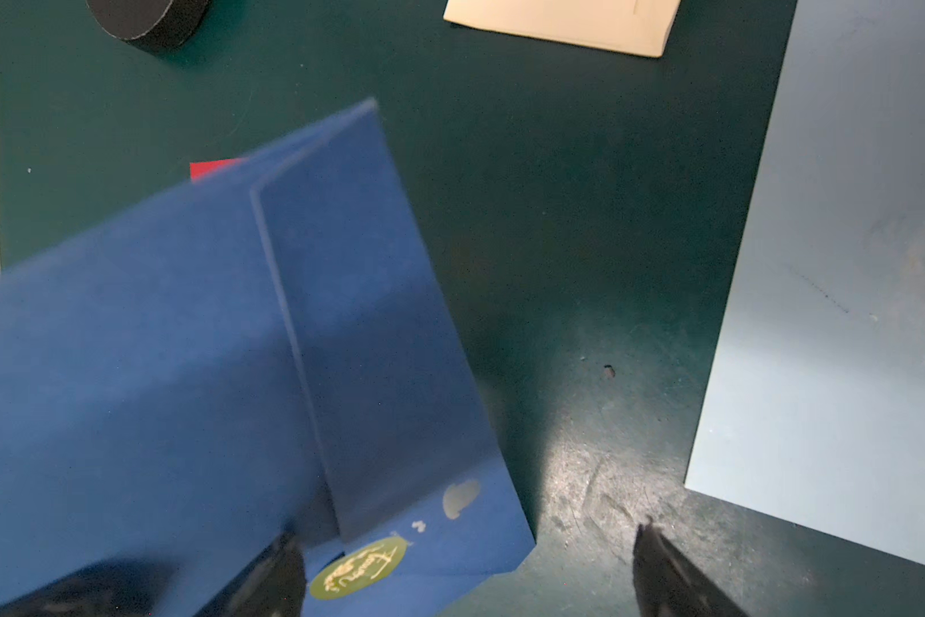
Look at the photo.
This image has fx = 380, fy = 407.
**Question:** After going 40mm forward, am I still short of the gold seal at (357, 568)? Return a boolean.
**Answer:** false

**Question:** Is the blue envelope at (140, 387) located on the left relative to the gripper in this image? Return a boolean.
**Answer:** true

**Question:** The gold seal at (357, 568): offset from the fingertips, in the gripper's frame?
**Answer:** 3.4cm left, 3.0cm down, 1.7cm forward

